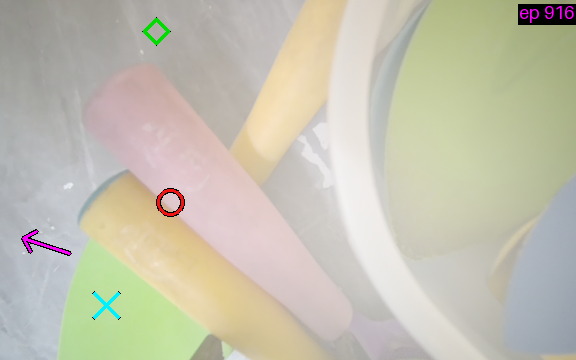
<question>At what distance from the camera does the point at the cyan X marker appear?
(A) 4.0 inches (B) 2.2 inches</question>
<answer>A</answer>
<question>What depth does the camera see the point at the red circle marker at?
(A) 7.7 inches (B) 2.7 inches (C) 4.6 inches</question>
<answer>B</answer>
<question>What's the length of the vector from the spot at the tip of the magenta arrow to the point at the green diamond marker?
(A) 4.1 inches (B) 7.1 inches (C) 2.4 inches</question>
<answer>A</answer>
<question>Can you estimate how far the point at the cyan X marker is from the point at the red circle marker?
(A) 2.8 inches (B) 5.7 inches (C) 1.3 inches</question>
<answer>A</answer>
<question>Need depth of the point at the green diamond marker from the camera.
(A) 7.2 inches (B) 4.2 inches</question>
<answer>B</answer>
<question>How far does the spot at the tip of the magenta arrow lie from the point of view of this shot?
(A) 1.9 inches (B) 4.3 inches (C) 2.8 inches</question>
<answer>B</answer>
